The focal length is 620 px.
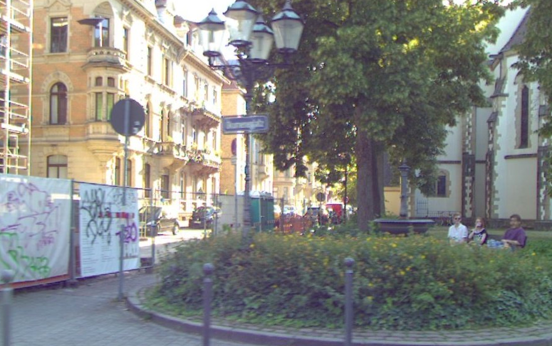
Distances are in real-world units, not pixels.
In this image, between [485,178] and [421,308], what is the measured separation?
40.0m

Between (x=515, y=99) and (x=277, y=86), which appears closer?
(x=277, y=86)

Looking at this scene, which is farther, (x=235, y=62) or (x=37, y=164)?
(x=37, y=164)

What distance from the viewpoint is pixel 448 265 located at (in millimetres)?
8218

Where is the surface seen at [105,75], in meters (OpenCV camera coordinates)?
(-9.58, -5.27, 34.12)

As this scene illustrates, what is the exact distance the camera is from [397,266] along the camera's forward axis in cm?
821

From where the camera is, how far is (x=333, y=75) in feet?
49.0

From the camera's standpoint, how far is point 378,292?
310 inches

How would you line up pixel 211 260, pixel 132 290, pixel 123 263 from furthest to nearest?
1. pixel 123 263
2. pixel 132 290
3. pixel 211 260

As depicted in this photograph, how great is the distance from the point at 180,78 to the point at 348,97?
36.2 meters

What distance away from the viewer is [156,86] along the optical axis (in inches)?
1735

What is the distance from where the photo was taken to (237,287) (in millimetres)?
8173

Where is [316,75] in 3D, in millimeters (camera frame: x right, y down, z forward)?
(941, -2240, 15034)

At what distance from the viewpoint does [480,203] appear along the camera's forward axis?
49870 mm

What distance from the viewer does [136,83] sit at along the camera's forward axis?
39.8 metres

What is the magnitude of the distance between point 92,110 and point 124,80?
402 centimetres

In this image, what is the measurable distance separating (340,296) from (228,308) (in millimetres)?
2057

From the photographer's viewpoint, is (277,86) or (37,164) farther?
(37,164)

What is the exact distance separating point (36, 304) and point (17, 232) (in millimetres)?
1456

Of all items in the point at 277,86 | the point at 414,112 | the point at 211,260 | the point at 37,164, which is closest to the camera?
the point at 211,260

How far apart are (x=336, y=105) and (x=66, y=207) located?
704 cm

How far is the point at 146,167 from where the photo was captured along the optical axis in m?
42.6

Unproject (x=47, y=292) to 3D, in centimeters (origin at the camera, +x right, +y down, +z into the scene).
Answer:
(-388, 194, 1008)
